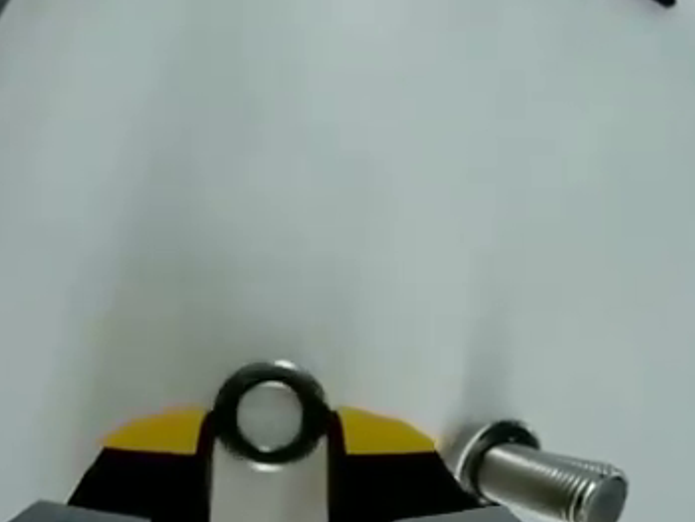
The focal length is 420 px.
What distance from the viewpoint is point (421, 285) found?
14.8cm

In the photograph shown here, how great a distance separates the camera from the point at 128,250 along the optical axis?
13.0cm

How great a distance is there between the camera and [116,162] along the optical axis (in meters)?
0.136

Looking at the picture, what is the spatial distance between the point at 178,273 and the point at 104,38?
0.383ft

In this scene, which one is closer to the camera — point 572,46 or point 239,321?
point 239,321

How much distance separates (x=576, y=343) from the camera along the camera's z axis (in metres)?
0.157

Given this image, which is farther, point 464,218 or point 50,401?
point 464,218

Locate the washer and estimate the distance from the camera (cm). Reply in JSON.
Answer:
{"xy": [267, 413], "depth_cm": 12.8}

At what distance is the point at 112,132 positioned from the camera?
138 mm

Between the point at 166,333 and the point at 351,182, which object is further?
the point at 351,182

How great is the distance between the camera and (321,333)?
0.452 ft

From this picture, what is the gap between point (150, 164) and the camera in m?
0.138

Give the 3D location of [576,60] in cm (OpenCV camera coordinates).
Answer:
(14.1, -10.9, 20.1)

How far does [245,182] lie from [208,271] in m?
0.035

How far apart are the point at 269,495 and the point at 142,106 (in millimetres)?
151

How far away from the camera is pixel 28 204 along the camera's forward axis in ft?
0.409

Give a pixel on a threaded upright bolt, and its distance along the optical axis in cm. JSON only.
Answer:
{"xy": [542, 485], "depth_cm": 9.1}

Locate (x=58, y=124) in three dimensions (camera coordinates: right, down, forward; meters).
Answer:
(-0.114, -0.055, 0.134)

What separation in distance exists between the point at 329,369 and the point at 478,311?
0.193 ft
